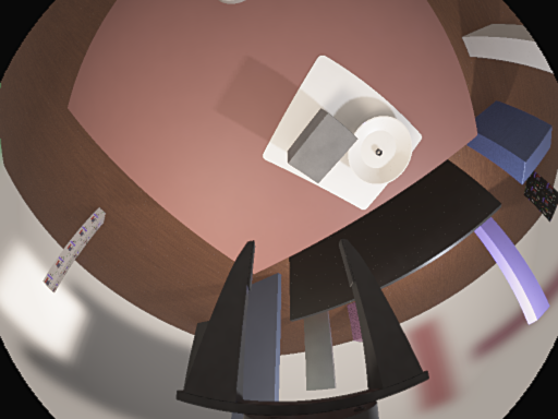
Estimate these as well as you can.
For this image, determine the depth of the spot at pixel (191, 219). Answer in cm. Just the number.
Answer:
55
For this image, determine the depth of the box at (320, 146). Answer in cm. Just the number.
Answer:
34
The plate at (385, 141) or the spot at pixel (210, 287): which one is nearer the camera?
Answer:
plate at (385, 141)
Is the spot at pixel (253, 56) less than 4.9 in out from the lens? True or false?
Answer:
False.
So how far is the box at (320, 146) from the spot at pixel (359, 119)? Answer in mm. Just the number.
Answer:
132
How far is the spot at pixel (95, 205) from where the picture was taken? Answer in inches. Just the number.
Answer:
51
